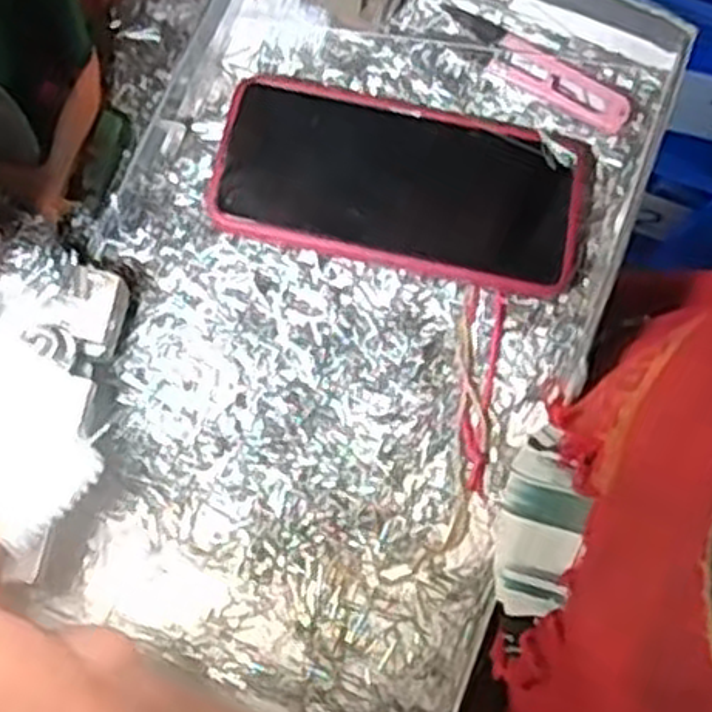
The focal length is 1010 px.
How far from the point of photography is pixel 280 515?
423 millimetres

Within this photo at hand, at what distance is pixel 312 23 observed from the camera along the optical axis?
47.4cm

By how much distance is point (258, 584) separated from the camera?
16.46 inches

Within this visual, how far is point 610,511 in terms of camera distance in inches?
13.63

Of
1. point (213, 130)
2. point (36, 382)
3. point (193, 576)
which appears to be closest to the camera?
point (36, 382)

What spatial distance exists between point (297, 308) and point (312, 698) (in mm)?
162

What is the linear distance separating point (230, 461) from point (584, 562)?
15.3 cm

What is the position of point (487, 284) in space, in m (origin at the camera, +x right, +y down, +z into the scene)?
(0.057, -0.031, 0.439)

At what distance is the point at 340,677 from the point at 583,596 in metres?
0.119

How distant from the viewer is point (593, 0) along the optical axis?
0.468 meters

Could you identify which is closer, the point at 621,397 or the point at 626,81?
the point at 621,397

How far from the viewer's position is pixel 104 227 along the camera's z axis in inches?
16.86

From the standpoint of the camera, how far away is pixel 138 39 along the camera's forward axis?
1.593 ft

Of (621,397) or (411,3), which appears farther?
(411,3)

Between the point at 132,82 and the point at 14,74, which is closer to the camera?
the point at 14,74

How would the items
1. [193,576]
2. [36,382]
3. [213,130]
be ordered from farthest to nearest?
1. [213,130]
2. [193,576]
3. [36,382]

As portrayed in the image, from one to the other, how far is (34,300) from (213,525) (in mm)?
121

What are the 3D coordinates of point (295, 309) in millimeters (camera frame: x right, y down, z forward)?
(-26, -20, 437)

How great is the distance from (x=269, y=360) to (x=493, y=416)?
10.1 cm

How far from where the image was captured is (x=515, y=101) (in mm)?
477

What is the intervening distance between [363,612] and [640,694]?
5.99 inches

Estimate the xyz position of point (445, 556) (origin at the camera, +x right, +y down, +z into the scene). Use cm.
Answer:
(3.8, 8.5, 42.8)

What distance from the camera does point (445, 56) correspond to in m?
0.481
